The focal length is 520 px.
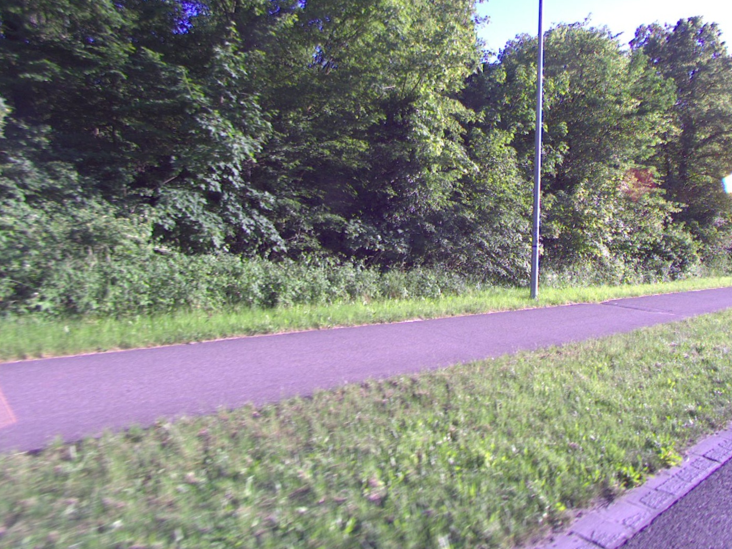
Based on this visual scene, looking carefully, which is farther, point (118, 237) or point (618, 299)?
point (618, 299)

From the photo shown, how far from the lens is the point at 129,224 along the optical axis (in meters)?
9.64

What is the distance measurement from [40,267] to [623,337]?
8996 mm

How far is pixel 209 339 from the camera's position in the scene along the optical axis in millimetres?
7485

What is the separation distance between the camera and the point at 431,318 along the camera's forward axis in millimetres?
10129

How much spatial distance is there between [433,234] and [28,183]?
8.45 metres

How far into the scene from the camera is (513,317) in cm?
1076

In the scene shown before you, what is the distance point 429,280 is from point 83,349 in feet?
25.5

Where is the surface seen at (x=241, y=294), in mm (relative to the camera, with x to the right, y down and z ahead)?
(-2203, 335, 9401)

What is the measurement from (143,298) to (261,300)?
204 centimetres

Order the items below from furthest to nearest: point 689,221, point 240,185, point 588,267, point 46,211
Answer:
1. point 689,221
2. point 588,267
3. point 240,185
4. point 46,211

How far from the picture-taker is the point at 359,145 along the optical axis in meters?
14.9

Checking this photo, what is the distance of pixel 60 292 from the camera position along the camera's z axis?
7.60 m

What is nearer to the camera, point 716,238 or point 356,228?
point 356,228

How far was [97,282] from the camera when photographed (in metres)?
7.90

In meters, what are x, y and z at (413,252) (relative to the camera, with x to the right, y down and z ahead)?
(1.25, -0.55, 13.61)

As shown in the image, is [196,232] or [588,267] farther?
[588,267]

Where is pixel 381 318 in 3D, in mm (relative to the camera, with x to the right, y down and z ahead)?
(283, 759, 9560)

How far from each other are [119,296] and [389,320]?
14.7 ft

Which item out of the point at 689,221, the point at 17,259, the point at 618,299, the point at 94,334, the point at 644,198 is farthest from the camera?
the point at 689,221

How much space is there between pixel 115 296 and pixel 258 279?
2538mm

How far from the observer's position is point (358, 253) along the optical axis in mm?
13660

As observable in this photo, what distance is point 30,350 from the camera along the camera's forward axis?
20.5 ft
